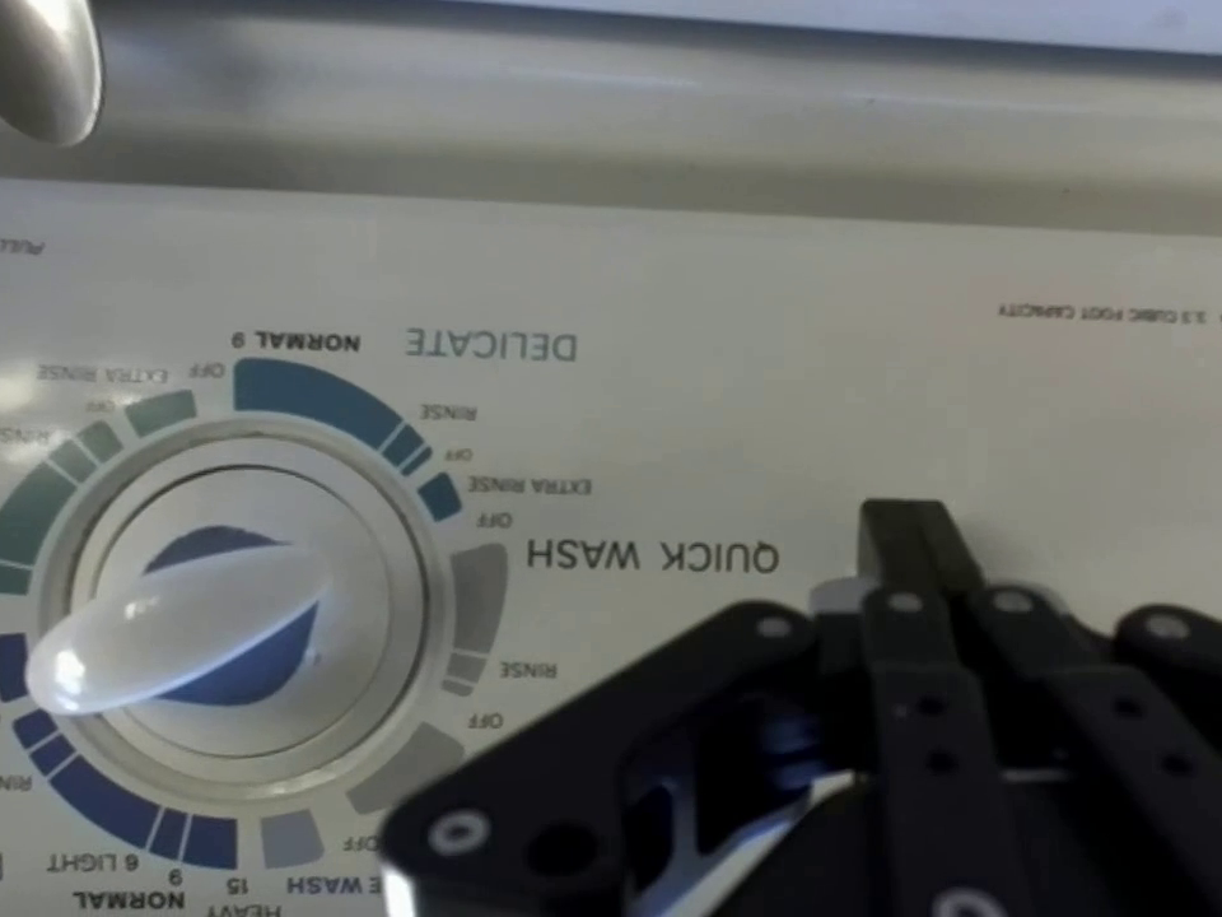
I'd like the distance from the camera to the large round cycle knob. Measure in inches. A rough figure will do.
6
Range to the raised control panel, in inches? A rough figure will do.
7
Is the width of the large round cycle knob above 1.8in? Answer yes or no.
yes
